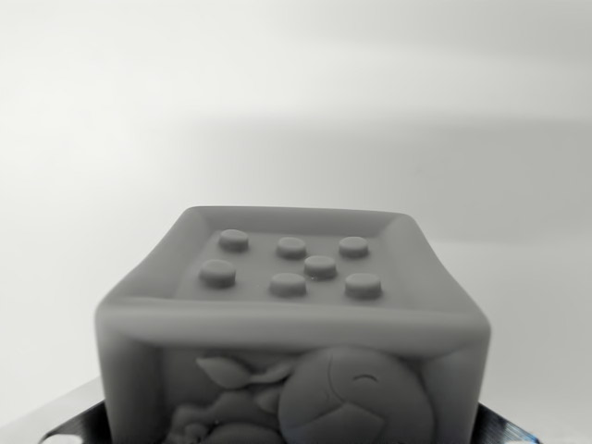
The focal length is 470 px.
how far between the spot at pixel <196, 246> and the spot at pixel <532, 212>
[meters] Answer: around 0.199 meters
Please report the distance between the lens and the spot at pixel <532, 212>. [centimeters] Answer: around 23.7 centimeters
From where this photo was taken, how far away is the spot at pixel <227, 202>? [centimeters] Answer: around 23.5 centimeters
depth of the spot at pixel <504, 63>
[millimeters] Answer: around 217 millimeters
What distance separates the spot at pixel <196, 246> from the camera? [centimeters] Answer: around 9.1 centimeters
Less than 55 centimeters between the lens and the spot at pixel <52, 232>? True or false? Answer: true
